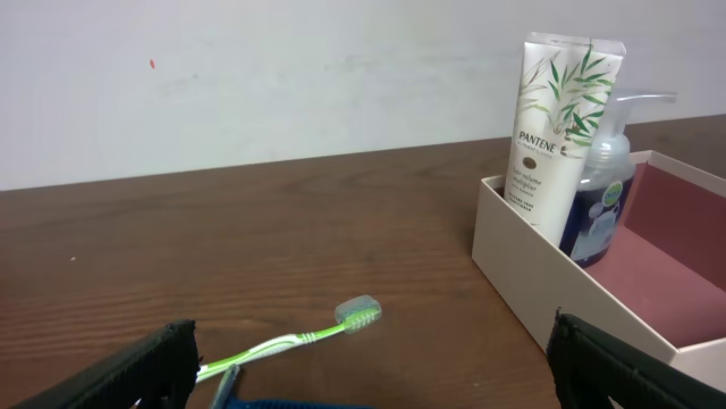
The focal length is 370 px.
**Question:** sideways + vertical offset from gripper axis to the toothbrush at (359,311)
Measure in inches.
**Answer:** left: 0.2 in, then down: 5.9 in

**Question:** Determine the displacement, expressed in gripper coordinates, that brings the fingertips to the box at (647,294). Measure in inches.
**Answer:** right: 9.9 in, then down: 5.6 in, then forward: 7.4 in

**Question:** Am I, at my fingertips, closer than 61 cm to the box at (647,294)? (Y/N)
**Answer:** Y

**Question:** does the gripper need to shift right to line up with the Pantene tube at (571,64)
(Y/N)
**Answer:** Y

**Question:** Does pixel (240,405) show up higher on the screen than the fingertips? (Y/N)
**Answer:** N

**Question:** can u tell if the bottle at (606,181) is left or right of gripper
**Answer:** right

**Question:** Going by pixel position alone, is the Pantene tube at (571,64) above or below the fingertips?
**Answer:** above

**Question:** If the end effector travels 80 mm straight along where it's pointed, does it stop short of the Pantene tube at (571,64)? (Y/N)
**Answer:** Y

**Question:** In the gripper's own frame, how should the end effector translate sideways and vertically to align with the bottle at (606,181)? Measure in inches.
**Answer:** right: 7.8 in, then down: 1.7 in

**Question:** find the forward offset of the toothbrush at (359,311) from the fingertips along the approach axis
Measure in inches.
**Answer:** 6.9 in

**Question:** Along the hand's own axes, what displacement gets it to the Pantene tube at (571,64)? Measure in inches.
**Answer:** right: 5.3 in, then up: 2.0 in, then forward: 7.2 in

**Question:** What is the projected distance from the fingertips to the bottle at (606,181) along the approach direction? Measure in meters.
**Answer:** 0.209 m

